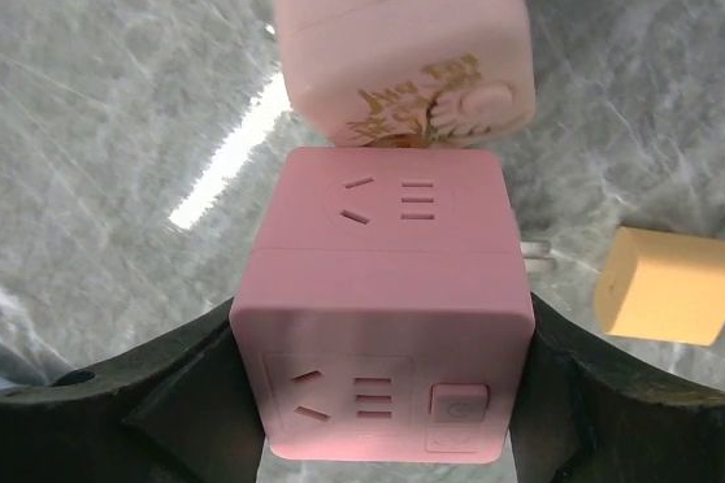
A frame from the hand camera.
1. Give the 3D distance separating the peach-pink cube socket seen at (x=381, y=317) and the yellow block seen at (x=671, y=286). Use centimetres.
About 14.1 cm apart.
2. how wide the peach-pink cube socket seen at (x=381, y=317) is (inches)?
Around 2.2 in across.
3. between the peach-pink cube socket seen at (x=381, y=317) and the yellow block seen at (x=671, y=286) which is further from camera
It's the yellow block.
